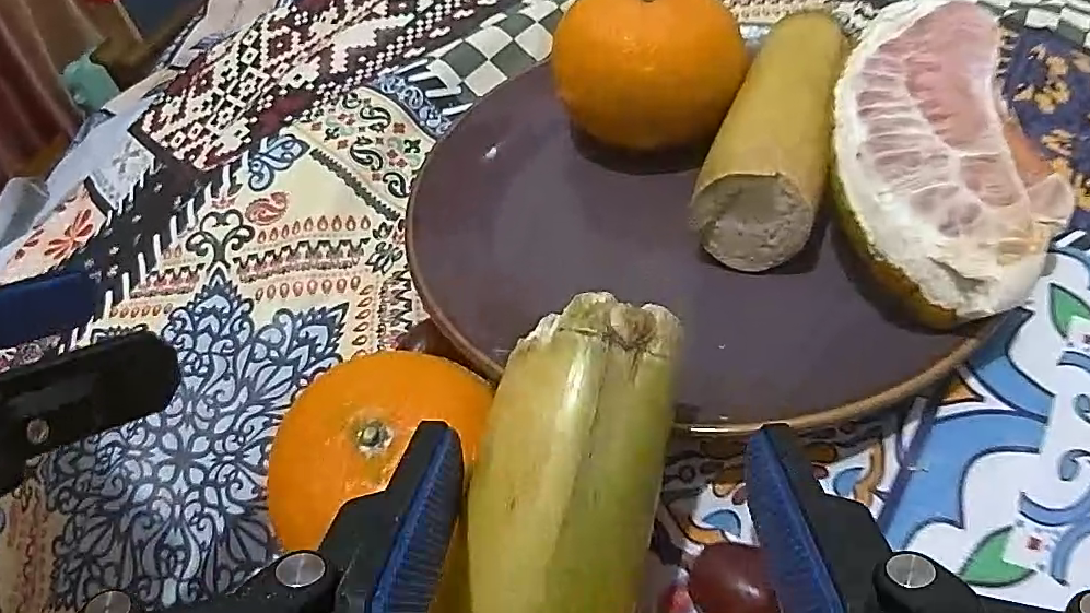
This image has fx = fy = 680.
For a 2 cm opening, is the husk at x=761, y=181 narrow enough? Answer: No
the peeled pomelo wedge at x=949, y=201 vs the plate at x=524, y=216, which is further away Answer: The plate
Identify whichever of the husk at x=761, y=181 and the dark round fruit at x=730, y=591 lies farther from the camera. Answer: The husk
